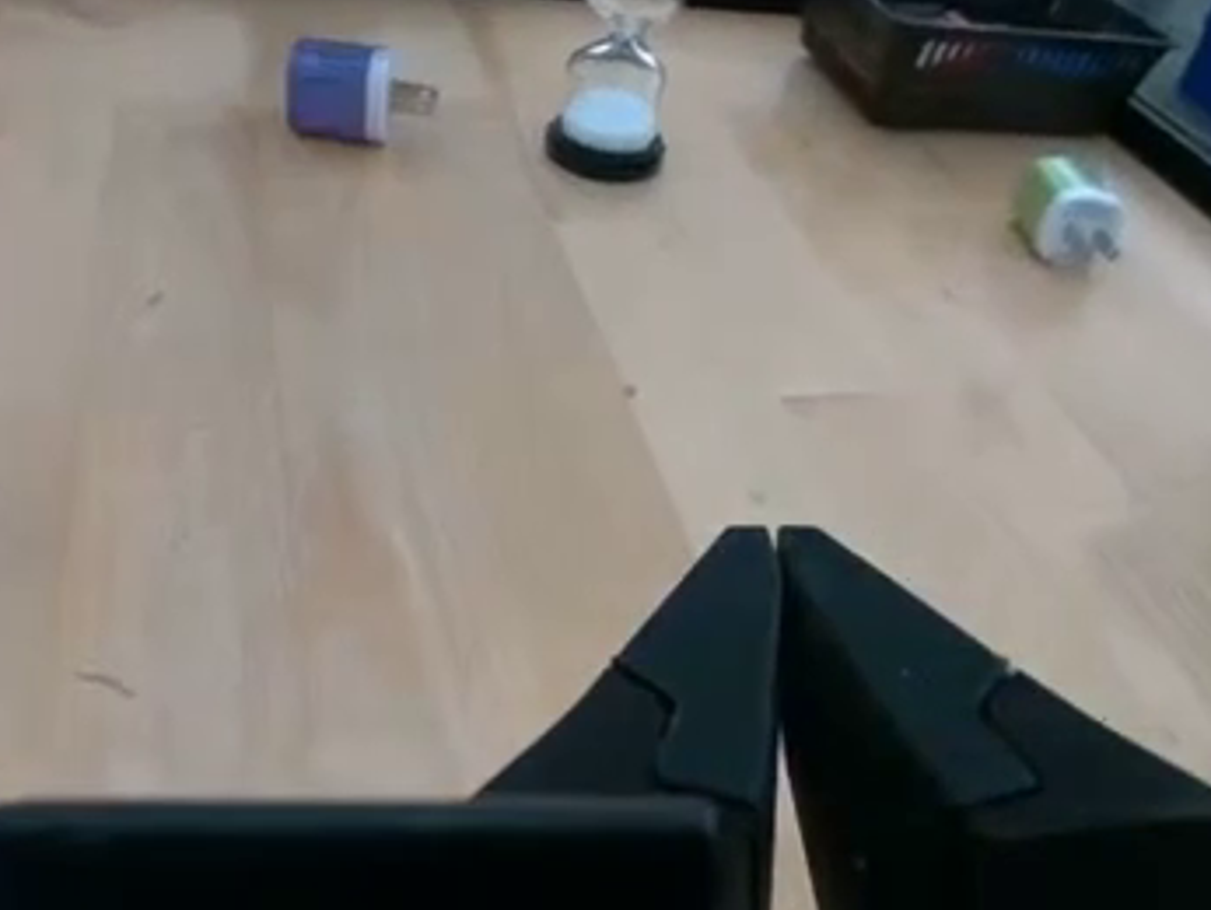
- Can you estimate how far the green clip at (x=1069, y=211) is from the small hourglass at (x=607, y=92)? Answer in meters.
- 0.177 m
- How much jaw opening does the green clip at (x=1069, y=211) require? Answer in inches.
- Roughly 1.5 in.
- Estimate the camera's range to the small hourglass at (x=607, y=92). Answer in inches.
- Somewhere near 16.3 in.
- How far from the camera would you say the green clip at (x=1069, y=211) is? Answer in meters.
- Around 0.421 m.
